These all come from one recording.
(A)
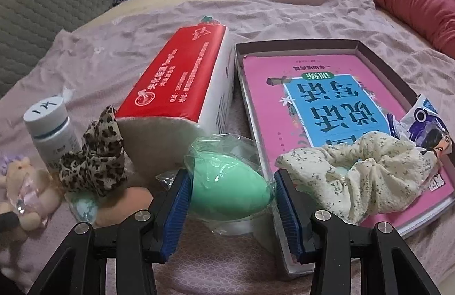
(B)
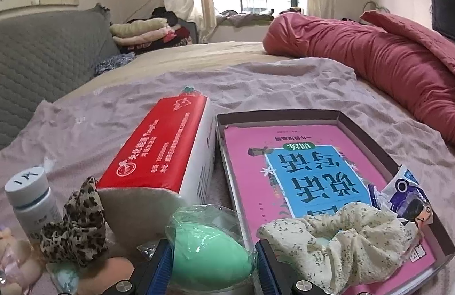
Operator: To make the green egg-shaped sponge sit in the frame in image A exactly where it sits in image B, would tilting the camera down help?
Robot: No.
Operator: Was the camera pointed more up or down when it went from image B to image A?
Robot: Down.
